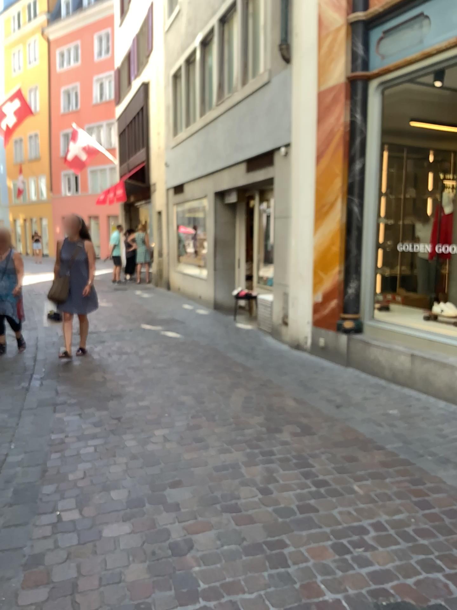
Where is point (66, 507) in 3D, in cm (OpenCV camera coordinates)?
(-84, 105, 263)

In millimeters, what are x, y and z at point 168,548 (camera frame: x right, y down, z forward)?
(-269, 1086, 2271)

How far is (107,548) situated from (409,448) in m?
2.08

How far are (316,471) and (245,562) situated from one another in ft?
3.18

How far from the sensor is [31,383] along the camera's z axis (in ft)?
16.0

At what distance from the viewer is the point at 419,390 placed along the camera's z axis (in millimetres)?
4656

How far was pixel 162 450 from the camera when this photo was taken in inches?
130

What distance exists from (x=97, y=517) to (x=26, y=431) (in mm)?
1424

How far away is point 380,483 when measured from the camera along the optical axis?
9.50 ft

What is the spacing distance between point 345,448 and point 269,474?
0.68m

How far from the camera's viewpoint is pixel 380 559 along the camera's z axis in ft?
7.21

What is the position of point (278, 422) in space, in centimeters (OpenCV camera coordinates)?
(37, 89, 386)

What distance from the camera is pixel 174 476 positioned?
2.94 meters

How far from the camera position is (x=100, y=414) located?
397cm

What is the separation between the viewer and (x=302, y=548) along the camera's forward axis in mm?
2268

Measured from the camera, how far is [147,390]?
15.1 feet

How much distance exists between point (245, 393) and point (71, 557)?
2502 millimetres
